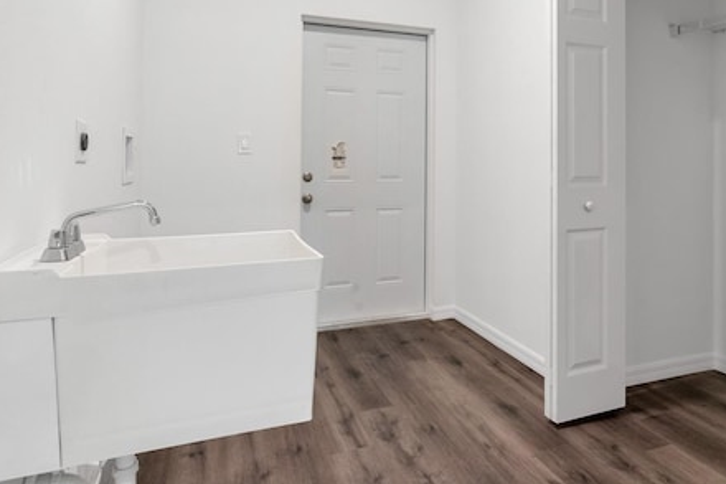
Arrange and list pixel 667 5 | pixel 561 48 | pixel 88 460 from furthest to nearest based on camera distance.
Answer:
pixel 667 5
pixel 561 48
pixel 88 460

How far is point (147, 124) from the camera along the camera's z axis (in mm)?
3085

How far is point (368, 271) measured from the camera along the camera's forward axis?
3.61 metres

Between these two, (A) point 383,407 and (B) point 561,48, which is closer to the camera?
(B) point 561,48

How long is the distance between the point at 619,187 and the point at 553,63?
23.8 inches

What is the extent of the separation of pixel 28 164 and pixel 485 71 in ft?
8.43

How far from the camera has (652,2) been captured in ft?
7.81

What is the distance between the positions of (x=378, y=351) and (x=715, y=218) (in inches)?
78.3

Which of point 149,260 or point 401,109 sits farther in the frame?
point 401,109

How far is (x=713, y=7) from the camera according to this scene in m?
2.48

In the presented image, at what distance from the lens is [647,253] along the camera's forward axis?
2522 millimetres

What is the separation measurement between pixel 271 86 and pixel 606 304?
2.27 metres

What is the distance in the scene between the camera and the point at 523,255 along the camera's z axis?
2840mm

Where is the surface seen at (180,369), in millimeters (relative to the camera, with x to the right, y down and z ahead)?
(-338, 236, 1074)

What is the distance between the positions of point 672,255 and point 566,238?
0.88 metres

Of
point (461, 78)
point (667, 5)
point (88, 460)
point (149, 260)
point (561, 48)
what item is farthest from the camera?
point (461, 78)

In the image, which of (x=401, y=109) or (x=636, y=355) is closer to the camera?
(x=636, y=355)

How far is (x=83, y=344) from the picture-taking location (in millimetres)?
1024

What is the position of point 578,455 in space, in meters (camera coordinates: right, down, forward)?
(0.80, 0.79, 1.94)

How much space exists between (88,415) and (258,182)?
7.64ft

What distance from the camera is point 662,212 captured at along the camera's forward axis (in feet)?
8.27

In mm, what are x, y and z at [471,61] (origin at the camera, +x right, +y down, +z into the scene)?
(710, -1179, 3322)

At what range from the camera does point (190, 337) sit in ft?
3.51
